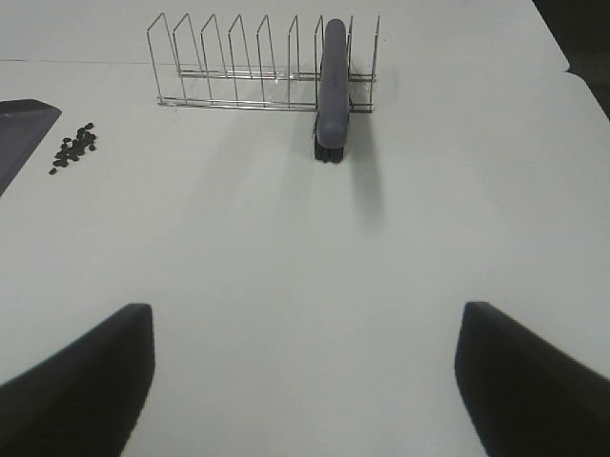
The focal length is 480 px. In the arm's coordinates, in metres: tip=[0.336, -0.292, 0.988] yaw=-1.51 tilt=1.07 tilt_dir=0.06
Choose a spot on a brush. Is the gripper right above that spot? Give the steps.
Brush: pixel (333, 86)
Where the gripper would land: below the image
Offset right in the image ≈ 0.039 m
Offset up in the image ≈ 0.373 m
Image right, in the arm's axes = (cos(yaw), sin(yaw)) = (cos(-1.51), sin(-1.51)) = (0.061, -0.998)
Image up, in the arm's axes = (-sin(yaw), cos(yaw)) = (0.998, 0.061)
Move = offset right × image right + offset up × image up = 0.039 × (0.061, -0.998) + 0.373 × (0.998, 0.061) = (0.375, -0.016) m
Goal = tip + move = (0.336, -0.292) + (0.375, -0.016) = (0.711, -0.308) m
Length of the move = √(0.375² + (-0.016)²) = 0.375 m
Lined up (within 0.02 m)? 0.375 ≥ 0.02, so no
